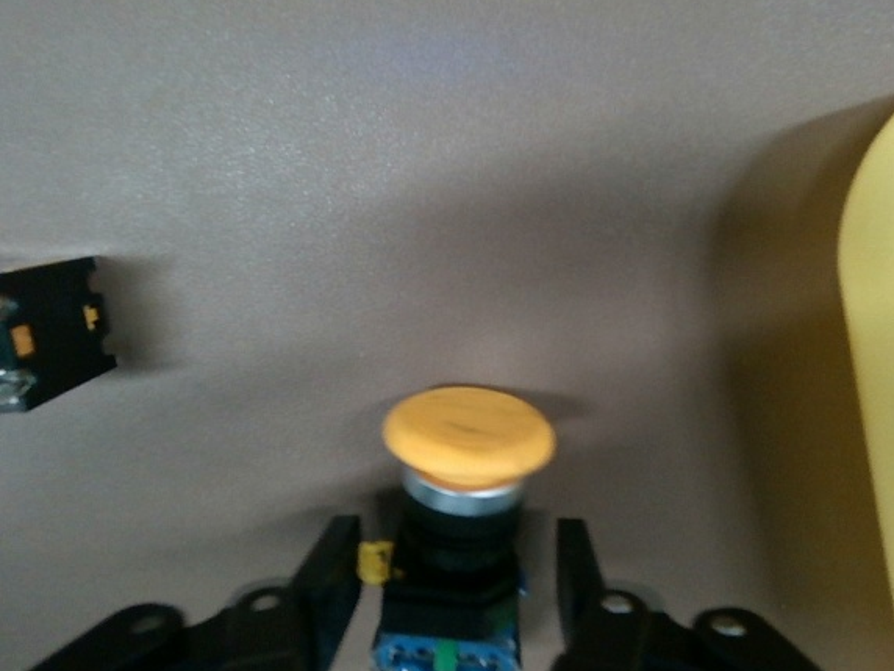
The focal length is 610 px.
Q1. Am I right that the yellow button seen at (466, 454) is wider than 6 cm? Write 1 for yes and 0 for no.
A1. 0

Q2. the depth at the yellow button seen at (466, 454)? I need it in cm. Roughly is fine. Tell me briefly.
A2. Maybe 13 cm.

